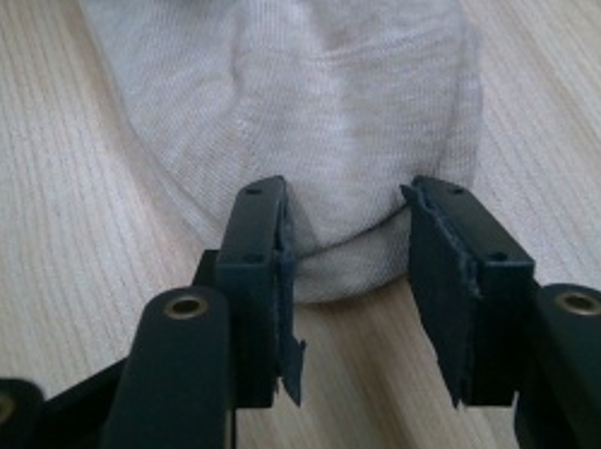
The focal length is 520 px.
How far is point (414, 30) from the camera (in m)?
0.093
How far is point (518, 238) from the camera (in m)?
0.115
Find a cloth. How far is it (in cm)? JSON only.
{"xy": [289, 63], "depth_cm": 9.8}
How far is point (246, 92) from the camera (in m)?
0.097
